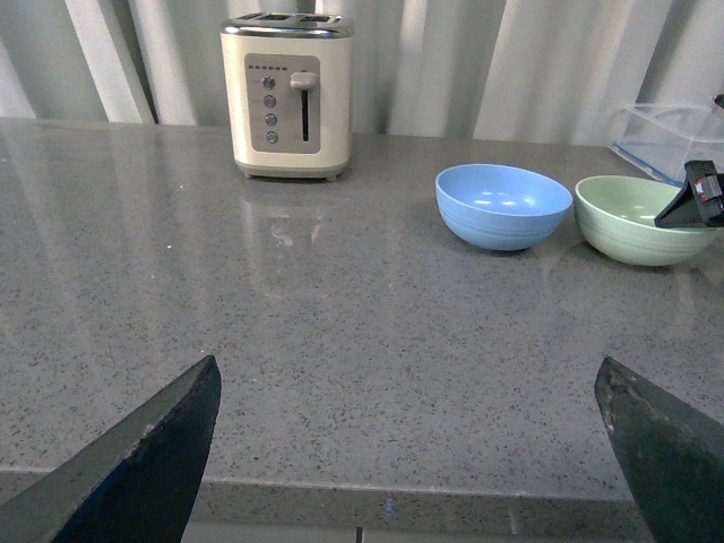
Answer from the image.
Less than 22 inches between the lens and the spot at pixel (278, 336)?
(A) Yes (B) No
A

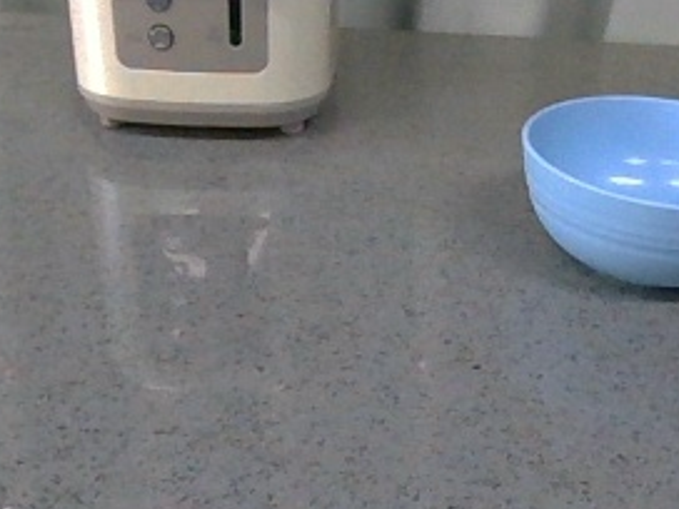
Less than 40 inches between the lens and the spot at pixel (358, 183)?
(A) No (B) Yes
B

